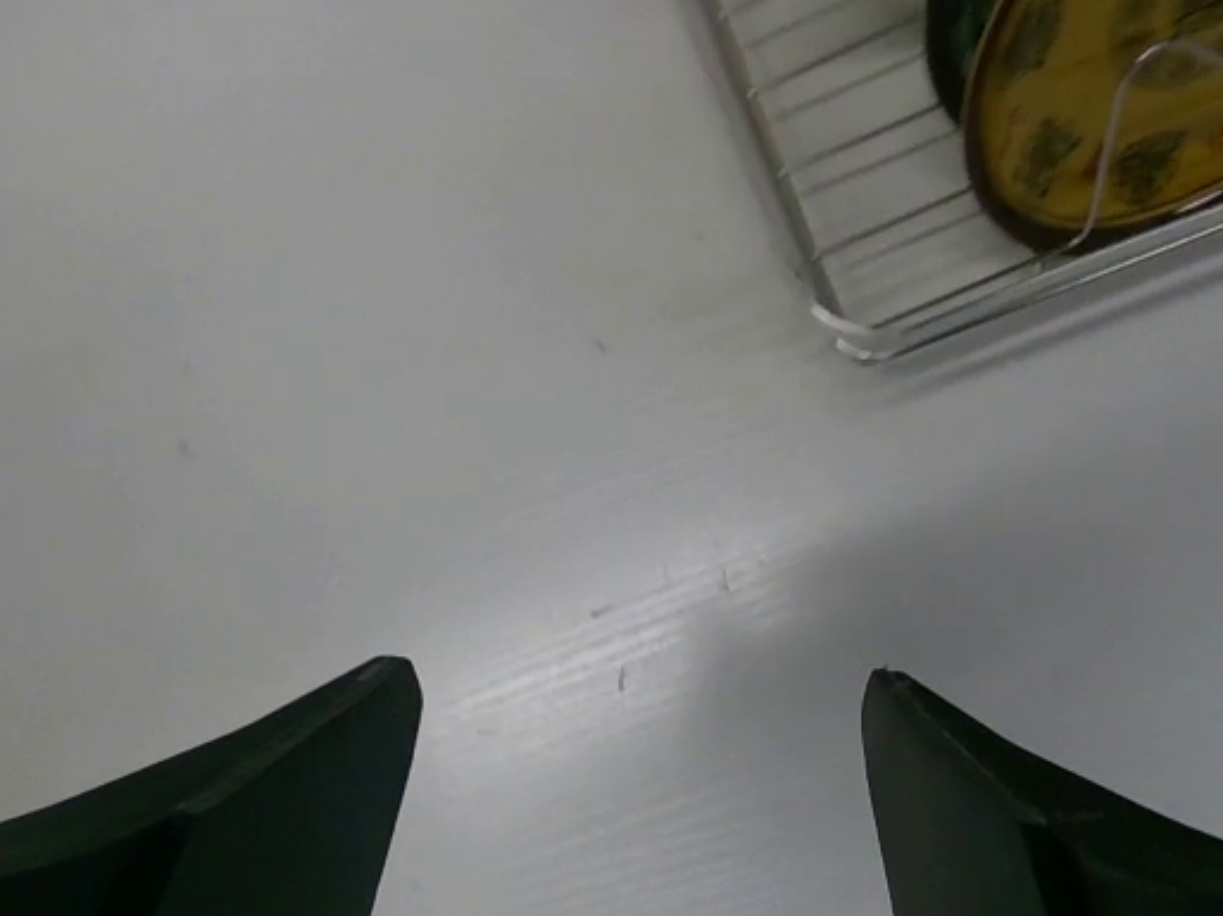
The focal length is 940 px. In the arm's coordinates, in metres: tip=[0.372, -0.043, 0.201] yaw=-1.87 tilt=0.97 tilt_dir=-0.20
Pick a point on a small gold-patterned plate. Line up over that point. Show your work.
Small gold-patterned plate: at (1202, 132)
Where the gripper would land: (731, 669)
Gap right in the image ~ 0.145 m
Gap up in the image ~ 0.162 m
Image right, in the arm's axes = (cos(yaw), sin(yaw)) = (cos(-1.87), sin(-1.87)) = (-0.295, -0.956)
Image up, in the arm's axes = (-sin(yaw), cos(yaw)) = (0.956, -0.295)
Move = gap right * image right + gap up * image up = 0.145 * (-0.295, -0.956) + 0.162 * (0.956, -0.295) = (0.112, -0.186) m
Target = tip + move = (0.372, -0.043) + (0.112, -0.186) = (0.484, -0.229) m
Distance to move = sqrt(0.112**2 + (-0.186)**2) = 0.217 m
Lined up already (within 0.02 m)? 0.217 >= 0.02, so no
